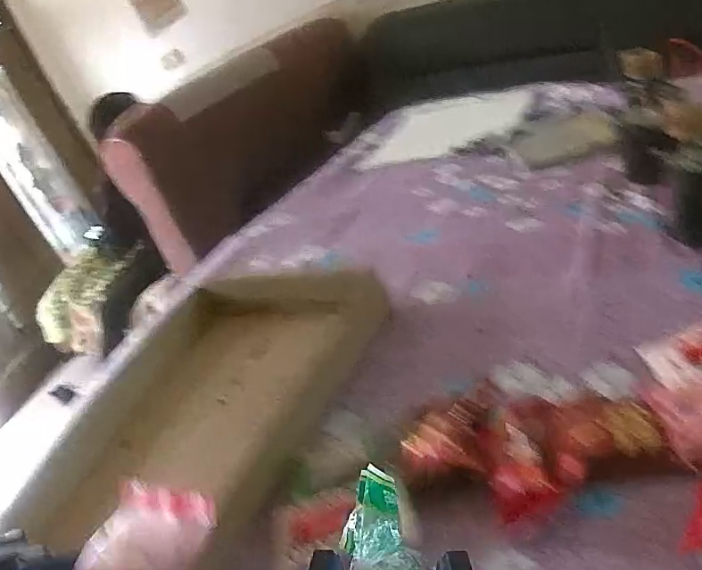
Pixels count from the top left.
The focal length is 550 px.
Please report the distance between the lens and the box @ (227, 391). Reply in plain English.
Its depth is about 38.2 centimetres.

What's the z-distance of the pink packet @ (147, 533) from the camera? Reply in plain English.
Around 13.8 centimetres.

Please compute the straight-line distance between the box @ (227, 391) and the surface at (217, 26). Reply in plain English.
It's about 231.3 centimetres.

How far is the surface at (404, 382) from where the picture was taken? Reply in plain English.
About 31.6 centimetres.

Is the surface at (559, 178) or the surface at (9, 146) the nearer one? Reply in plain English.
The closer one is the surface at (559, 178).

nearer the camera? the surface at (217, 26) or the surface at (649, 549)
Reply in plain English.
The surface at (649, 549), it seems.

